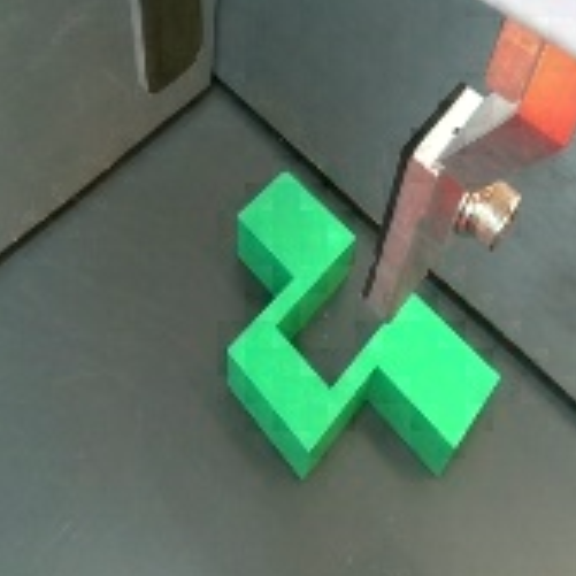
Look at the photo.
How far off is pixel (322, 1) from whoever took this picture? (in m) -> About 0.391 m
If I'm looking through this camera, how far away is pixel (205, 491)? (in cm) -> About 29.0 cm
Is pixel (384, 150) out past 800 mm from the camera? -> No
